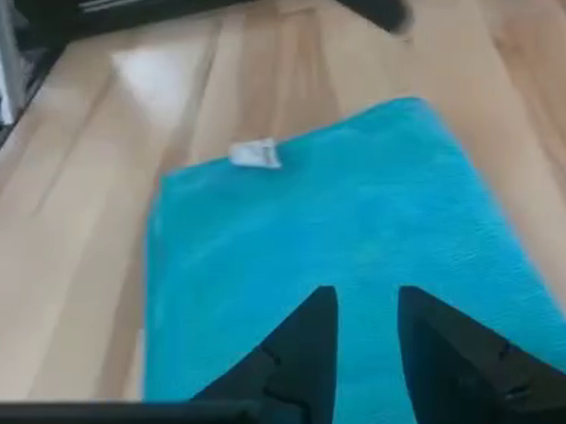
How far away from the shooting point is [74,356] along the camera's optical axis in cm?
19.9

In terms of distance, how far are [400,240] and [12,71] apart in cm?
30.4

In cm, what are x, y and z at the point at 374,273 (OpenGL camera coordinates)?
(3.6, -2.4, -18.2)

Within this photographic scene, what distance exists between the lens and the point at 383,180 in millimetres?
212

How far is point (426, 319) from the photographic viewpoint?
0.278ft

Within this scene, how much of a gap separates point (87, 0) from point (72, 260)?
26.8 centimetres

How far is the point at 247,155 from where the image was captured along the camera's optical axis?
0.239m

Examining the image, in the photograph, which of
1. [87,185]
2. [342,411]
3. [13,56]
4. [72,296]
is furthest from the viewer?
[13,56]

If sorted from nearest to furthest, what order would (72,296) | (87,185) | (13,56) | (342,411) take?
(342,411) → (72,296) → (87,185) → (13,56)

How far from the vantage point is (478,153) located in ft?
0.691

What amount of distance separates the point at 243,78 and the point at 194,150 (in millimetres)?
67

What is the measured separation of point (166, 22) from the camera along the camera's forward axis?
0.393 meters

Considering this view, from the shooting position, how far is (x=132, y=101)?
323 millimetres

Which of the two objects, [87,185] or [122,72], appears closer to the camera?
[87,185]

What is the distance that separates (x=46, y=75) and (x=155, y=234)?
22.7 centimetres

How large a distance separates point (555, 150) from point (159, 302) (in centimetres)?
18.6

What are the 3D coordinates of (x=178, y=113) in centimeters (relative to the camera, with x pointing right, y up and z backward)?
(-6.4, 6.1, -29.9)

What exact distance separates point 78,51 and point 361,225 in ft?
1.031

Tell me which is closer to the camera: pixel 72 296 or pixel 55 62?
pixel 72 296

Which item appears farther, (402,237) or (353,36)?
(353,36)

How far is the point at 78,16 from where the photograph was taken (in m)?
0.401

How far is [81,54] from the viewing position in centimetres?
39.3

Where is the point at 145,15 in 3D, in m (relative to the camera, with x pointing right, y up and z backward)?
(-0.112, 0.161, -0.395)
